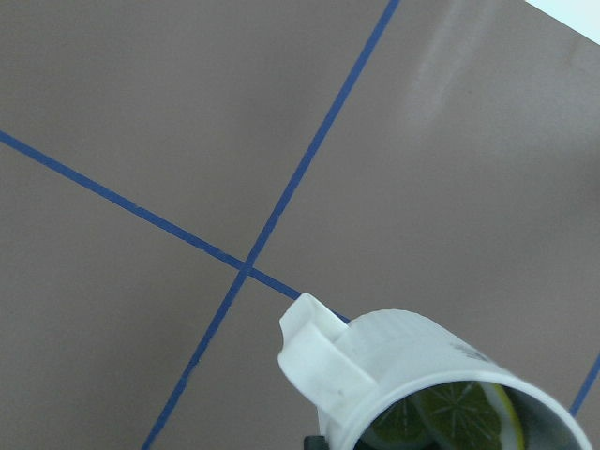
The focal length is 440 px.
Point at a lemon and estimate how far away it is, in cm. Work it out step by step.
Location: (465, 414)
Endpoints: (420, 415), (517, 415)
Apparent size = 517 - 420 = 97 px
Physical size ≈ 3.3 cm
Depth = focal length × physical size / apparent size = 440 × 3.3 / 97 = 15.0 cm
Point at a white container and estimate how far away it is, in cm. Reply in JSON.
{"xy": [354, 367], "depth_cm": 13.4}
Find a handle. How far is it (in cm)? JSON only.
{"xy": [322, 372], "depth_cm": 13.9}
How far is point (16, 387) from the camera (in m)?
0.474
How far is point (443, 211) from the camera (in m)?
0.485
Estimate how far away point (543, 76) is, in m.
0.483
